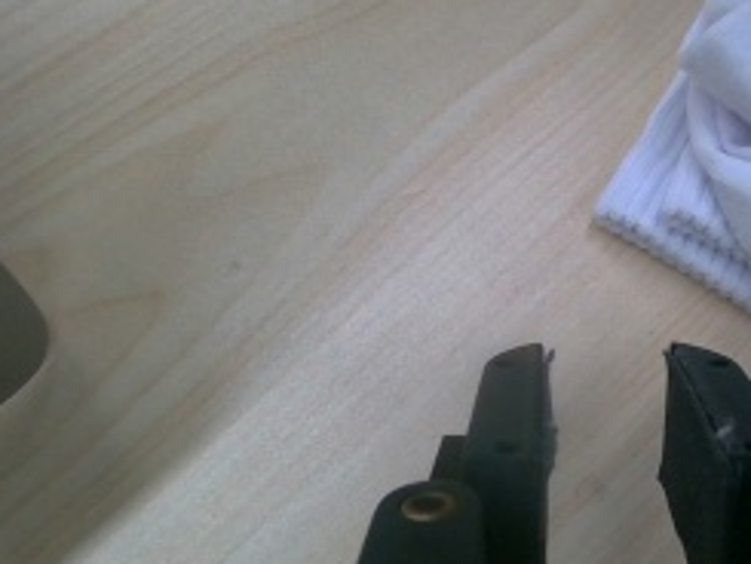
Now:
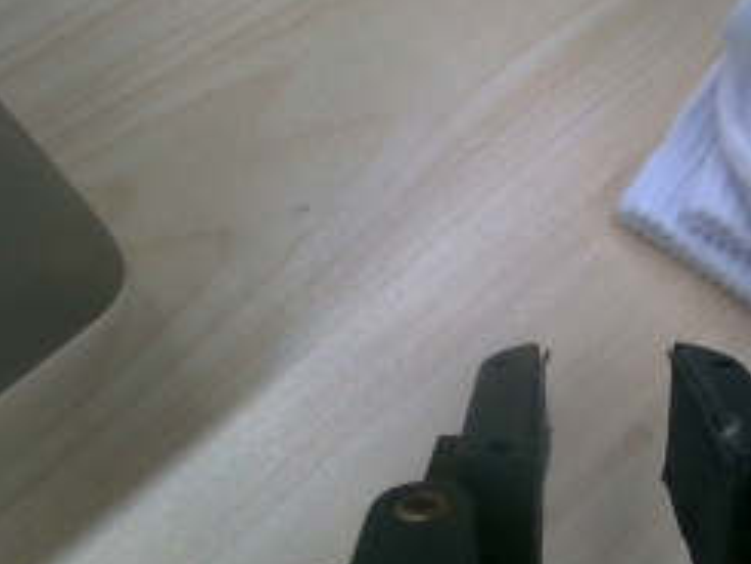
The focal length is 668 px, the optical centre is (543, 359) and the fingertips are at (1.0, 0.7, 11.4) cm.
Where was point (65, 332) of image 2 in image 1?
out of view
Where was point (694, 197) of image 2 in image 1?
[670, 198]
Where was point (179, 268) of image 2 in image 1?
[106, 332]
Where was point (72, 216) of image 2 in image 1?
out of view
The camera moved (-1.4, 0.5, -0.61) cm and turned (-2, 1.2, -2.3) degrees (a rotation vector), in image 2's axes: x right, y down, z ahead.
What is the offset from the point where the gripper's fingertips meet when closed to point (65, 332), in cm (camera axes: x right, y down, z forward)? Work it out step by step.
In image 1: out of view, so can't triangulate
Depth ≈ 12.1 cm
Right of the camera = (x − centre x) × depth / focal length = (65 − 543) × 12.1 / 668 = -8.7 cm
Down from the camera = (y − centre y) × depth / focal length = (332 − 359) × 12.1 / 668 = -0.5 cm
Offset = (right, down, depth) − fingertips = (-8.7, -0.5, 12.1) − (1.0, 0.7, 11.4) = (-9.7, -1.2, 0.7) cm
Between the fingers? no
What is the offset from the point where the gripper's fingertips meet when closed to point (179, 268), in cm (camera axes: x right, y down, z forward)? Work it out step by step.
In image 1: (106, 332)
Lens distortion: small
Without the rotation = (106, 332) rotated by (2, -1.2, 2.3) degrees = (87, 290)
Shift in x = 87 − 179 = -92 px
Pixels from centre = 87 − 543 = -456 px
Depth = (focal length × move right − pixels from centre × move ahead) / shift = (668 × (-1.4) − (-456) × (-0.61)) / (-92) = (-935.2 − 278.16) / (-92) = -1213.36 / (-92) = 13.2 cm
Right of the camera = (x − centre x) × depth / focal length = (179 − 543) × 13.2 / 668 = -7.2 cm
Down from the camera = (y − centre y) × depth / focal length = (268 − 359) × 13.2 / 668 = -1.8 cm
Offset = (right, down, depth) − fingertips = (-7.2, -1.8, 13.2) − (1.0, 0.7, 11.4) = (-8.2, -2.5, 1.8) cm
Between the fingers? no
